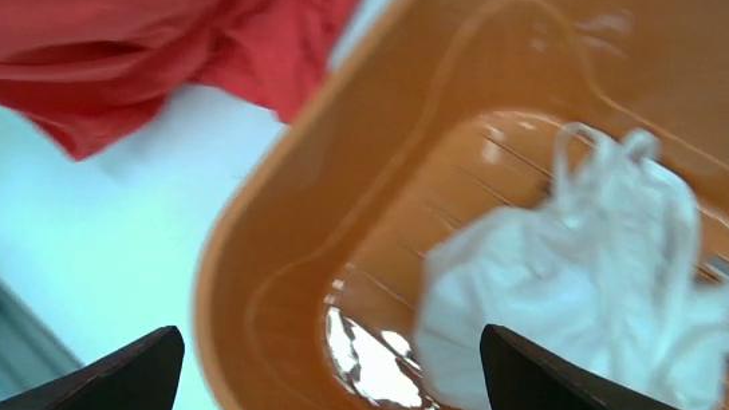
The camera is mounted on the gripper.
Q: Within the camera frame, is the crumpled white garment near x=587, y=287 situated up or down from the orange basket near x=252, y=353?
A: Up.
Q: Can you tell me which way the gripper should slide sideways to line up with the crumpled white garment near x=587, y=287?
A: Right.
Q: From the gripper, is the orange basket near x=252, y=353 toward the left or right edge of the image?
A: Left.
